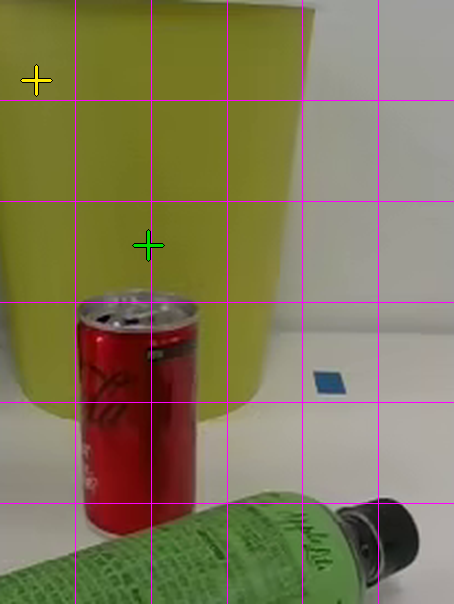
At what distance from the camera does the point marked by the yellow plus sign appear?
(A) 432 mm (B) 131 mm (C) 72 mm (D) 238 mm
(A)
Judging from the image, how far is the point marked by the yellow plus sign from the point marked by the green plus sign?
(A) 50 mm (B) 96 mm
(B)
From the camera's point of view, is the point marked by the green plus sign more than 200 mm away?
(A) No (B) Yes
(B)
